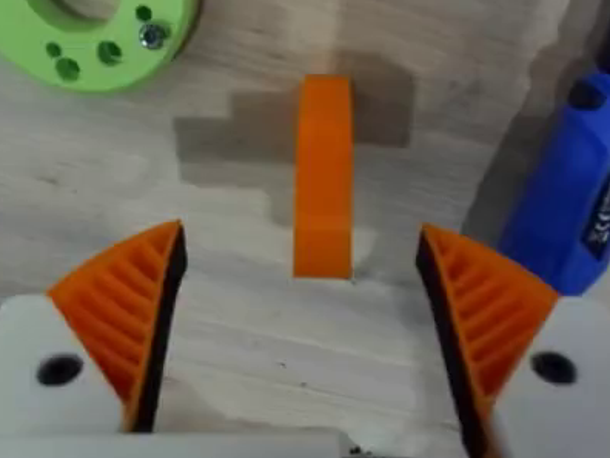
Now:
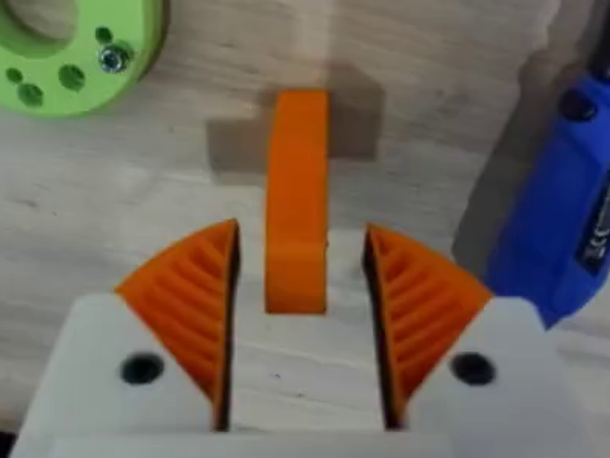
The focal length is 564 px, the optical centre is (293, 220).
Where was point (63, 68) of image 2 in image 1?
[101, 44]
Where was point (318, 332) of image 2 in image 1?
[328, 320]
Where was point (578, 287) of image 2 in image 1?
[583, 270]
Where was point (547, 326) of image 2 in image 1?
hidden
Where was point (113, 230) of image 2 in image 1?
[132, 211]
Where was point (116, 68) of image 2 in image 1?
[153, 45]
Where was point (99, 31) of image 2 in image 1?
[139, 9]
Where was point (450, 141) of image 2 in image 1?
[463, 131]
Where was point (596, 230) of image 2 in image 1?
[601, 214]
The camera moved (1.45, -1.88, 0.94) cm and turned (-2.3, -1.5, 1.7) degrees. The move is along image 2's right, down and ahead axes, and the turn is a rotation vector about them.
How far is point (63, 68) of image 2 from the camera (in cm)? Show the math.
Same point in image 1: (101, 44)
Lens distortion: small
With the camera's turn undone = (101, 44) rotated by (2.3, 1.5, -1.7) degrees = (109, 26)
Disparity in x = 109 - 63 = 46 px
Pixels from centre = 109 - 293 = -184 px
Depth = (focal length * move right - pixels from centre * move ahead) / disparity = (564 * 1.45 - (-184) * 0.94) / 46 = (817.8 - (-172.96)) / 46 = 990.76 / 46 = 21.5 cm
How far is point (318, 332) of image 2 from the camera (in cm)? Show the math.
Same point in image 1: (328, 320)
Lens distortion: small
With the camera's turn undone = (328, 320) rotated by (2.3, 1.5, -1.7) degrees = (345, 296)
Disparity in y = 296 - 332 = -36 px
Pixels from centre = 296 - 220 = 76 px
Depth = (focal length * move down - pixels from centre * move ahead) / disparity = (564 * (-1.88) - 76 * 0.94) / (-36) = (-1060.32 - 71.44) / (-36) = -1131.76 / (-36) = 31.4 cm
